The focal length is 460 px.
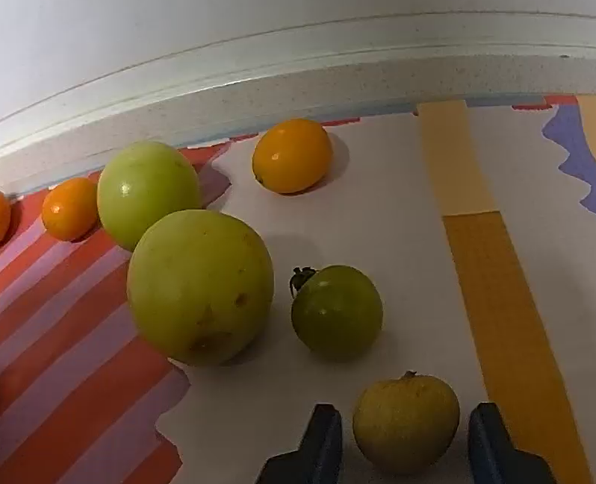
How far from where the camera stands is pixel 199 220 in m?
0.14

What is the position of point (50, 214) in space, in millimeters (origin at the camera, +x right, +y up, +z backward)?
(-134, 18, -222)

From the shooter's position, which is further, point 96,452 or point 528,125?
point 528,125

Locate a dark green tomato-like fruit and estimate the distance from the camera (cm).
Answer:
(336, 312), 13.4 cm

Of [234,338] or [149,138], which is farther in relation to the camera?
[149,138]

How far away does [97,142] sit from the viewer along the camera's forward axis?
255 millimetres

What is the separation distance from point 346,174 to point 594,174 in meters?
0.12

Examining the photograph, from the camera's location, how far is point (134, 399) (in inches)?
5.98

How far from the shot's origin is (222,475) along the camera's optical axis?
125 millimetres

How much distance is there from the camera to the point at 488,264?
0.16 m

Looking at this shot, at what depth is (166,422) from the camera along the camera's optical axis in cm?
14.2

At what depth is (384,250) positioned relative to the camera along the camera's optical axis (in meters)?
0.18

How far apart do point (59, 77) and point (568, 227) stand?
0.29 meters

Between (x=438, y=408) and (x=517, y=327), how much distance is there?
0.05 metres

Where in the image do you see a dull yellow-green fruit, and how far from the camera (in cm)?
(407, 422), 10.2 cm

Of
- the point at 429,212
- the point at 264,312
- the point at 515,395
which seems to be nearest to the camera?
the point at 515,395

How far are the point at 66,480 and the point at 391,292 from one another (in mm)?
138

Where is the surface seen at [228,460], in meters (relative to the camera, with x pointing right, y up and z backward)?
(-0.024, -0.065, -0.128)

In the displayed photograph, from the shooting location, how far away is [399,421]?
0.338 ft
